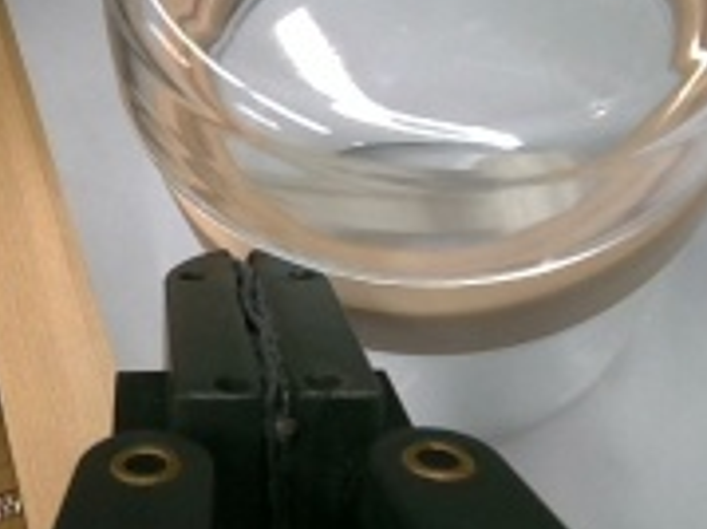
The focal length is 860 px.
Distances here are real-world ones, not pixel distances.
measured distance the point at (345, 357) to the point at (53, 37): 0.20 m
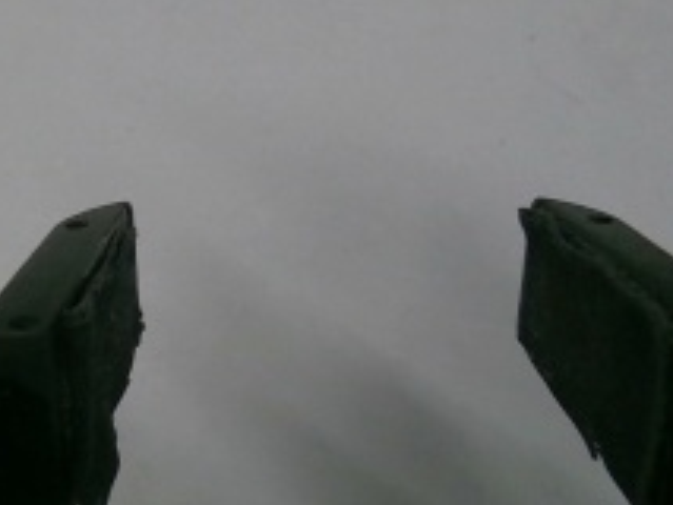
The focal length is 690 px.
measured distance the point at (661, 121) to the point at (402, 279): 0.08 m
